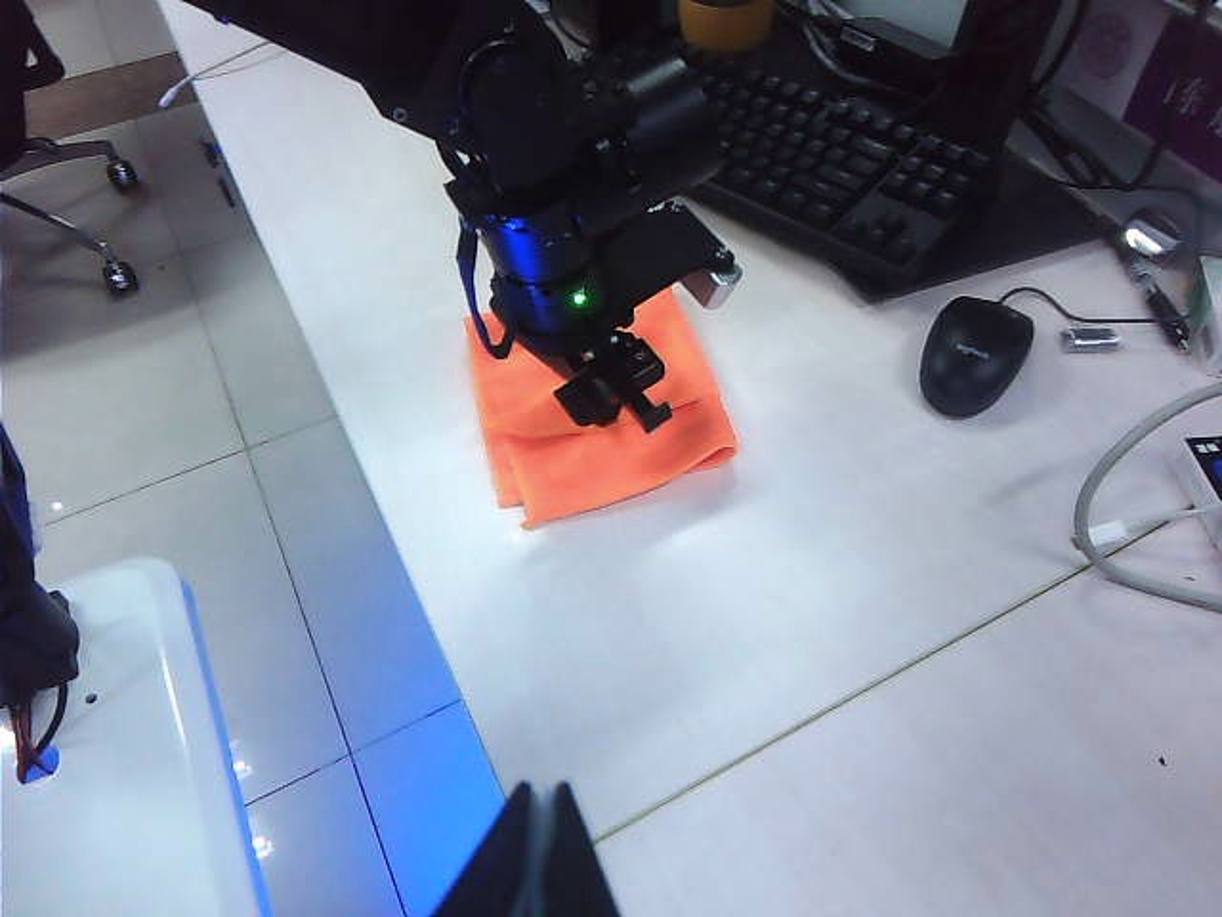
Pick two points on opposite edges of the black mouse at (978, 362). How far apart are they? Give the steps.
Physical size ≈ 5.9 cm
Opposite edges: (929, 337), (1012, 379)
Size in pixels = √((1012 − 929)² + (379 − 337)²) = 93 px
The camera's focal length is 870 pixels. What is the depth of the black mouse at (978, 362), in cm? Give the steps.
Distance from the camera = focal length × physical size ÷ size in pixels = 870 × 5.9 ÷ 93 = 55.2 cm
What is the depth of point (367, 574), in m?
1.45
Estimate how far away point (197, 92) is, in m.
0.83
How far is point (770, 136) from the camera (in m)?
0.69
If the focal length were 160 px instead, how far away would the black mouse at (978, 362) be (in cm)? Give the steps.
Distance from the camera = focal length × physical size ÷ size in pixels = 160 × 5.9 ÷ 93 = 10.2 cm
